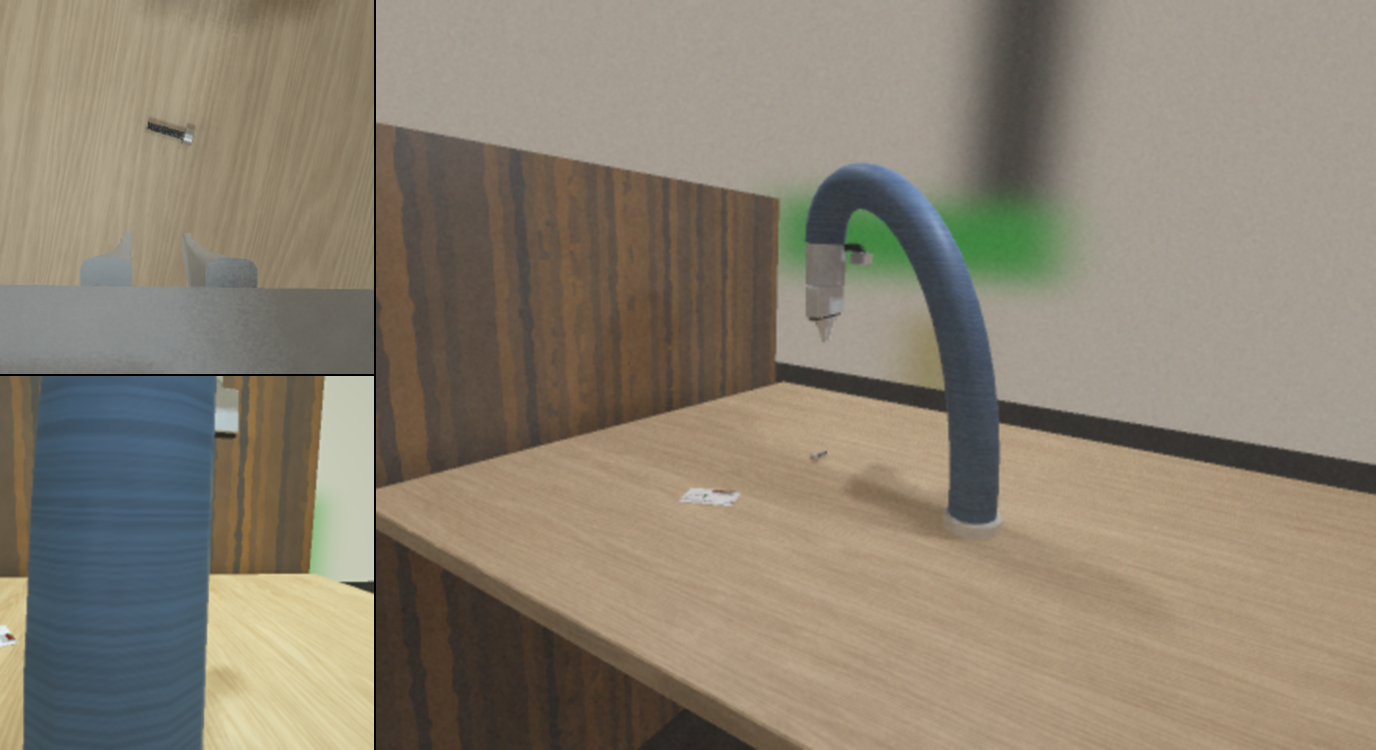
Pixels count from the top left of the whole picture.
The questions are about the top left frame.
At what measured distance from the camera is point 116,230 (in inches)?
15.71

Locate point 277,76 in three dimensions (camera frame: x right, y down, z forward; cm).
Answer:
(7.8, -9.7, 37.7)

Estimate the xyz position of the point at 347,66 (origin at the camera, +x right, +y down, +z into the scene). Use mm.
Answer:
(138, -106, 381)

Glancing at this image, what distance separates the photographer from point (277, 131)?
39.0 centimetres

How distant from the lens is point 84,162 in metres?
0.378

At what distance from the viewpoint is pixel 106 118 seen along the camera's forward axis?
1.213ft

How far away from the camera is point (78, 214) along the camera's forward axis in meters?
0.391

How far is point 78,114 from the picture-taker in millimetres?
366

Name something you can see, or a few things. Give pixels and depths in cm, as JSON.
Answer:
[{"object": "bolt", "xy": [175, 133], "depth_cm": 37.1}]

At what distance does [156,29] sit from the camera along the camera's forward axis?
0.354 meters

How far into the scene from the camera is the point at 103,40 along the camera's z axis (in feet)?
1.151

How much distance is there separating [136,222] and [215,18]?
195 mm
